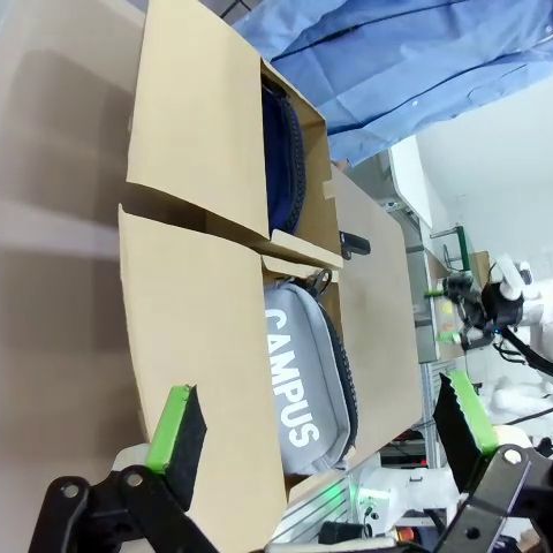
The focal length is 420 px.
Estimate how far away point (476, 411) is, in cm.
11.2
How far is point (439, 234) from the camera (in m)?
2.274
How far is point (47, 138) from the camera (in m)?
0.290
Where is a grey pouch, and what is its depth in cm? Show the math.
Pixel: (305, 380)
Opposite edges: (300, 284), (324, 471)
Apparent size = sqrt((324 - 300)^2 + (471 - 284)^2) = 189 px
Real size ≈ 18.9 cm
Distance from the camera = focal length * real size / apparent size = 420 * 18.9 / 189 = 42.0 cm
